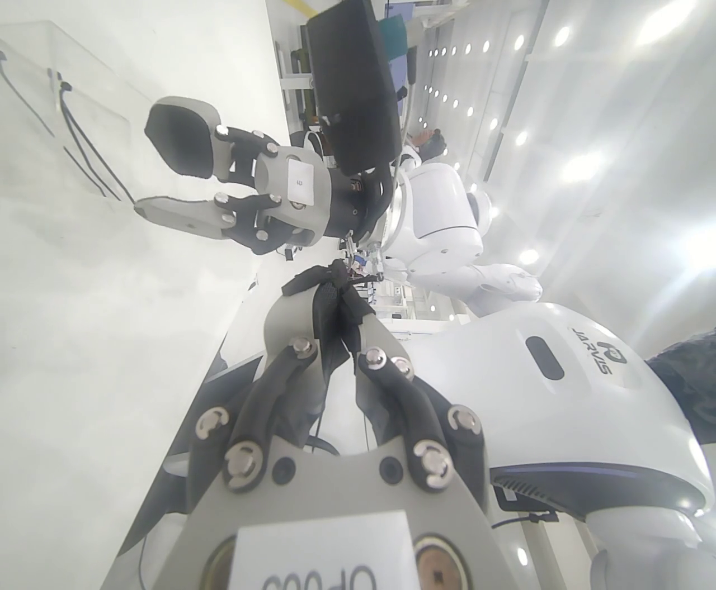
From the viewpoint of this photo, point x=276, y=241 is 19.5 cm away.
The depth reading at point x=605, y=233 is 359.3 cm.
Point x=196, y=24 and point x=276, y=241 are 34.7 cm apart.
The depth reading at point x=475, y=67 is 529.9 cm.
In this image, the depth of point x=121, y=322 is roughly 22.7 cm.
